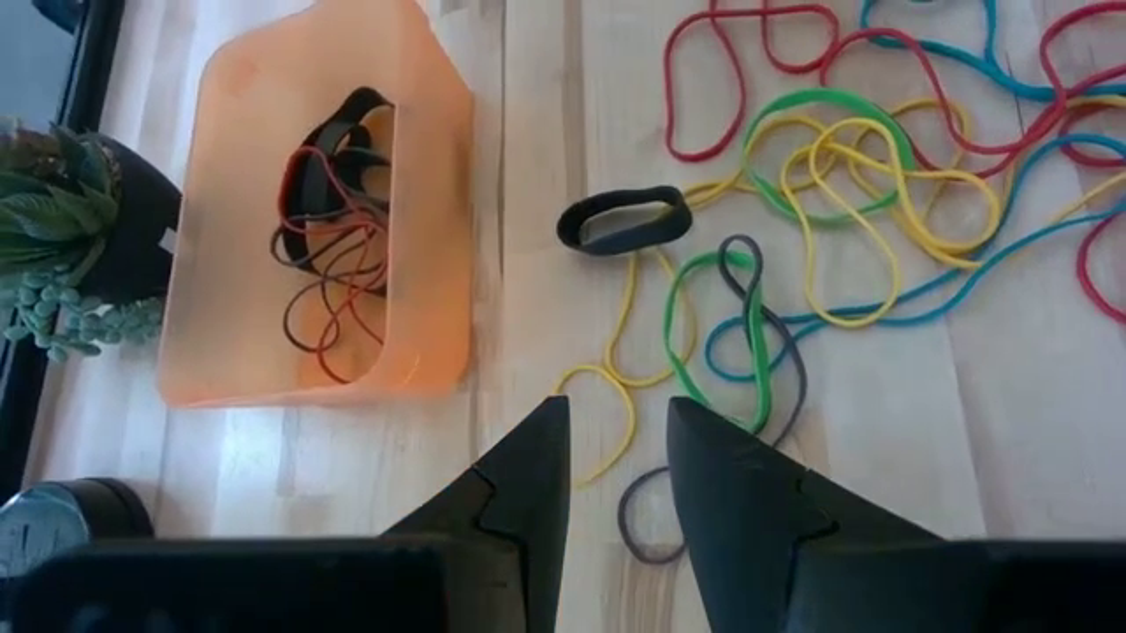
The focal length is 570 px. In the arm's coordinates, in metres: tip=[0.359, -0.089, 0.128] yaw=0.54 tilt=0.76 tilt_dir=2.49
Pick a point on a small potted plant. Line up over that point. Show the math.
Small potted plant: pixel (88, 201)
Going straight down, the gripper lands at: (700, 472)
Error right in the image ≈ -0.288 m
Error up in the image ≈ 0.136 m
Image right, in the arm's axes = (cos(yaw), sin(yaw)) = (cos(0.54), sin(0.54)) = (0.858, 0.514)
Image up, in the arm's axes = (-sin(yaw), cos(yaw)) = (-0.514, 0.858)
Move = error right × image right + error up × image up = -0.288 × (0.858, 0.514) + 0.136 × (-0.514, 0.858) = (-0.317, -0.031) m
New position = tip + move = (0.359, -0.089) + (-0.317, -0.031) = (0.042, -0.120) m
Length of the move = √((-0.317)² + (-0.031)²) = 0.319 m
Lined up before moving (within 0.02 m)? 0.319 ≥ 0.02, so no
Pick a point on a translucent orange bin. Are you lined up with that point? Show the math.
Translucent orange bin: pixel (284, 76)
Going straight down, the gripper lands at: (700, 472)
Error right in the image ≈ -0.195 m
Error up in the image ≈ 0.204 m
Image right, in the arm's axes = (cos(yaw), sin(yaw)) = (cos(0.54), sin(0.54)) = (0.858, 0.514)
Image up, in the arm's axes = (-sin(yaw), cos(yaw)) = (-0.514, 0.858)
Move = error right × image right + error up × image up = -0.195 × (0.858, 0.514) + 0.204 × (-0.514, 0.858) = (-0.272, 0.075) m
New position = tip + move = (0.359, -0.089) + (-0.272, 0.075) = (0.087, -0.014) m
Length of the move = √((-0.272)² + 0.075²) = 0.282 m
Lined up (within 0.02 m)? 0.282 ≥ 0.02, so no
